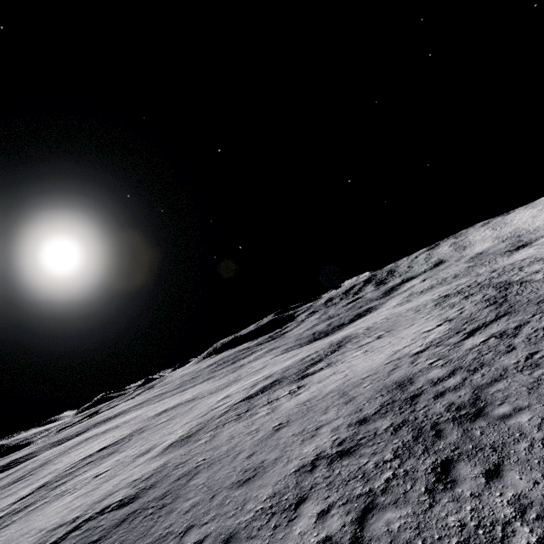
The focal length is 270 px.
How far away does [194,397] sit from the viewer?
4019cm

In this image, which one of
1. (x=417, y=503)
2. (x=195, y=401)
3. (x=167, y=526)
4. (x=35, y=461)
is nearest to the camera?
(x=417, y=503)

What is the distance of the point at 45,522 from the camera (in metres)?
15.7

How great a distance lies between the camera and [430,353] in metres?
14.6

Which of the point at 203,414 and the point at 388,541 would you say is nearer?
the point at 388,541

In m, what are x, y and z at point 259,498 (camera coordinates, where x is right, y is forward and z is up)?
(-0.40, 8.84, -7.36)

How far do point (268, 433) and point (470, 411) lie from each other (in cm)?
903

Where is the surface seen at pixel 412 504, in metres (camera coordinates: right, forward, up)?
(3.20, 6.18, -5.28)

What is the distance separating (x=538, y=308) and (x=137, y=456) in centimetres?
2830

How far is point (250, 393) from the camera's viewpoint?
25109 mm

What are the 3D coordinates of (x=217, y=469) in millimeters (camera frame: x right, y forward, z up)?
(-2464, 12227, -8883)

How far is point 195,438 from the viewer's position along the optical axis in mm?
18719

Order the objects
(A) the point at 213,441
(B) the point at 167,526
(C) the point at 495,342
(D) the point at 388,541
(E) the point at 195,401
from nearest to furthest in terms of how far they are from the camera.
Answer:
(D) the point at 388,541
(B) the point at 167,526
(C) the point at 495,342
(A) the point at 213,441
(E) the point at 195,401

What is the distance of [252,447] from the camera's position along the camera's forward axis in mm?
12867

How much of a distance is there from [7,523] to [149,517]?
18.2m

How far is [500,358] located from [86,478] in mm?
28914

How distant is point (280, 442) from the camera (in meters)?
12.0

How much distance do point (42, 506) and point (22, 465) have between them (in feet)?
169

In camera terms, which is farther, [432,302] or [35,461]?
[35,461]

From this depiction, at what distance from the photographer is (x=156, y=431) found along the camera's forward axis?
2738cm

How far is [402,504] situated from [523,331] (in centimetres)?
1031

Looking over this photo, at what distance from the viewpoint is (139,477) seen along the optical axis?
15930mm

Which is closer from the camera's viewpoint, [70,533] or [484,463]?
[484,463]
